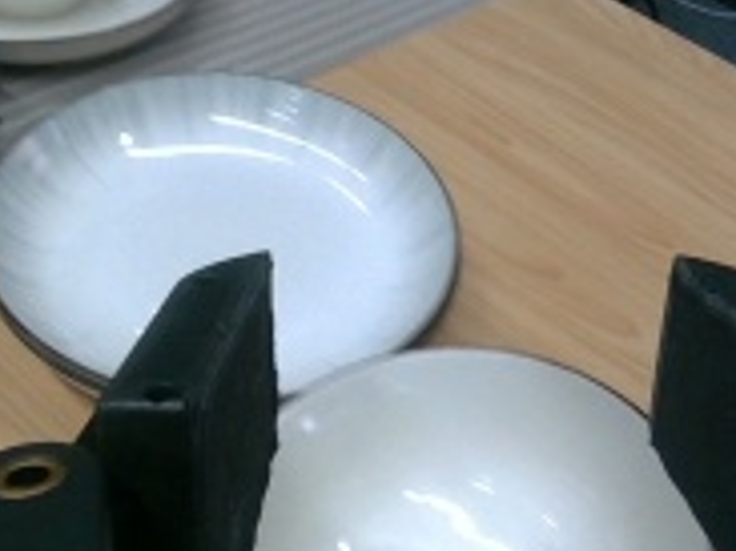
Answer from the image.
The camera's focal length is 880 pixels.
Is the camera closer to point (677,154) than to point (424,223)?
No
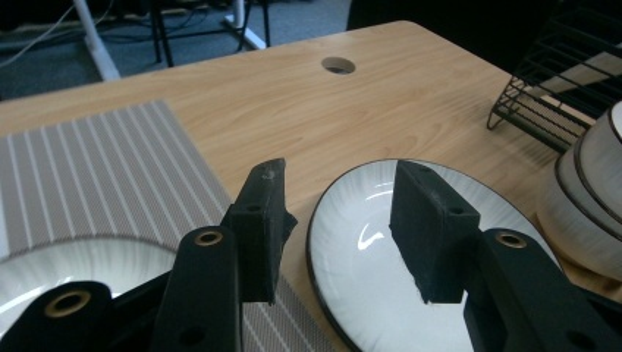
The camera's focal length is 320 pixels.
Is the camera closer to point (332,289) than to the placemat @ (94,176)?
Yes
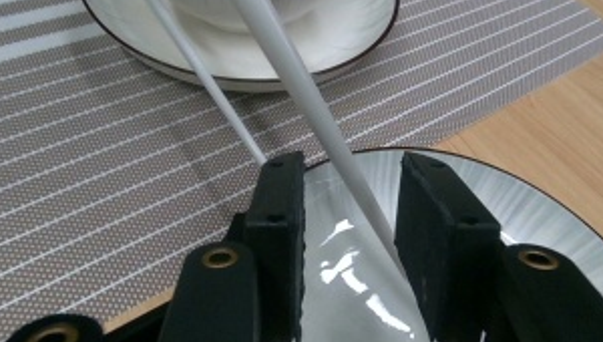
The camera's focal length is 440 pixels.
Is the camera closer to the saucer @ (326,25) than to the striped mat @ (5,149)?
No
